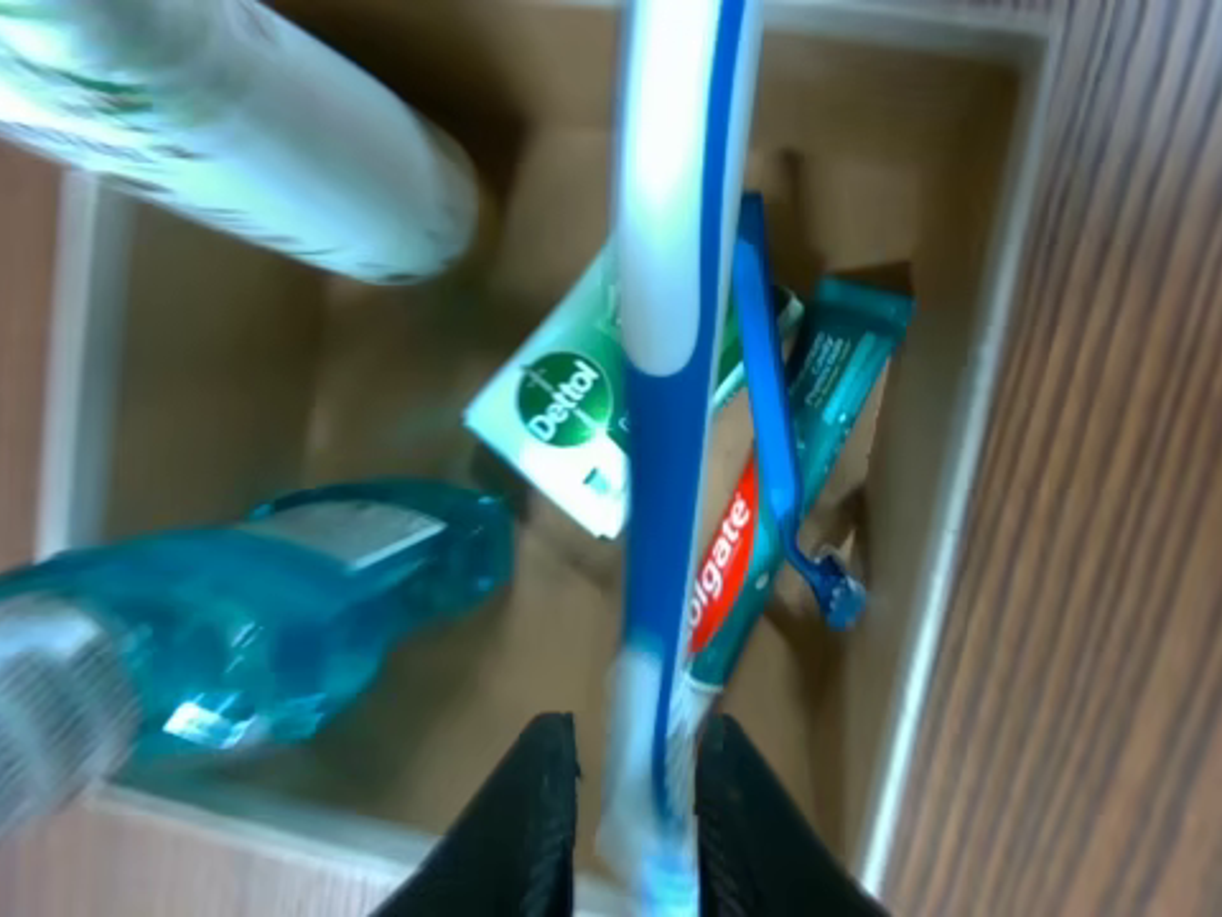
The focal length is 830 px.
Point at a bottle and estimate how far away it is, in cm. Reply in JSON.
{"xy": [174, 645], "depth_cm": 14.0}
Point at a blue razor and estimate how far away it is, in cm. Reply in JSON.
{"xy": [836, 587], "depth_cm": 25.2}
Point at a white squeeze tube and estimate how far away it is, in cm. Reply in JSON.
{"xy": [187, 98], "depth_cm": 11.1}
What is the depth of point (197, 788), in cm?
19.0
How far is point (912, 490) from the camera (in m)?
0.183
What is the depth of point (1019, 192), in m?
0.144
